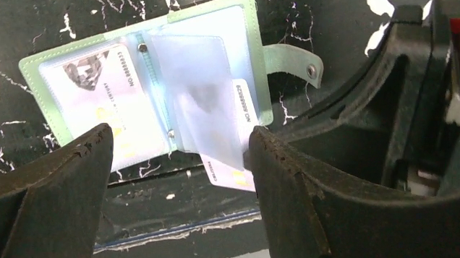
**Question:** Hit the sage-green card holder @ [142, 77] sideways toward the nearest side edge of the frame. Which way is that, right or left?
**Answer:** left

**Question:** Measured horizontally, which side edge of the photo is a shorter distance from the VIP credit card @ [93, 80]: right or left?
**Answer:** left

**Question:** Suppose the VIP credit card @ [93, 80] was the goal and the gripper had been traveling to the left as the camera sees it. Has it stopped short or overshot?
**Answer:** stopped short

